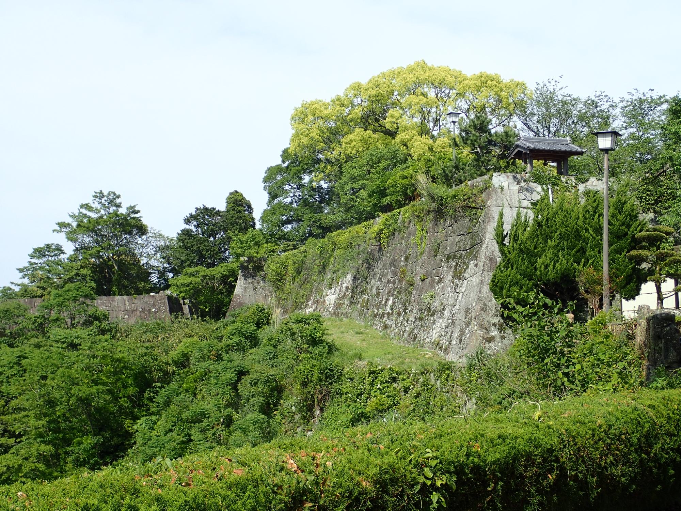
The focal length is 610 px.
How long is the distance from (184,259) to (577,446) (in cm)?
2478

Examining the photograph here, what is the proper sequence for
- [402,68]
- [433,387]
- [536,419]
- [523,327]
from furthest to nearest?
[402,68] → [433,387] → [523,327] → [536,419]

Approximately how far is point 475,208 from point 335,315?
21.6 ft

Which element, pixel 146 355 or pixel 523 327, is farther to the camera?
pixel 146 355

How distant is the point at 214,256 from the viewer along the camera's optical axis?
28.1 meters

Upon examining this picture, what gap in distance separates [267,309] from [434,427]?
1275 centimetres

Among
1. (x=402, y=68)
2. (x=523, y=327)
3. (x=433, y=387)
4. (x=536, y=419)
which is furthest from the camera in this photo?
(x=402, y=68)

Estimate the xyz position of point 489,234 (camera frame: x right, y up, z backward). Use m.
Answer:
(2.90, 0.40, -11.81)

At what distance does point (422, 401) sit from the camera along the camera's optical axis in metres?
10.1

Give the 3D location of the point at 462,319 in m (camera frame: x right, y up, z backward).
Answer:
(2.35, -1.22, -11.62)

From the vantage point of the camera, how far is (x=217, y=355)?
1555 cm

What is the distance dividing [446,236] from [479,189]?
4.54ft

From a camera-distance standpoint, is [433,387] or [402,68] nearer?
[433,387]

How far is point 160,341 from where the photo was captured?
1909cm

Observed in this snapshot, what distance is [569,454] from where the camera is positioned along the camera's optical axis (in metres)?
4.86

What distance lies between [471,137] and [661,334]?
29.4 feet

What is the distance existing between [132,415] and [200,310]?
9663 mm

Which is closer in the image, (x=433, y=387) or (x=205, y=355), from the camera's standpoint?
(x=433, y=387)

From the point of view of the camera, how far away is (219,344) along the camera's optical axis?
52.0 feet

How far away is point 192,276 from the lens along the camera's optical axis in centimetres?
2383

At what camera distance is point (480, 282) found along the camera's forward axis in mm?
11516

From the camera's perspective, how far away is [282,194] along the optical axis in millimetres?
27562

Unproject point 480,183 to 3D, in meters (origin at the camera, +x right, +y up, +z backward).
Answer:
(2.88, 1.48, -12.49)
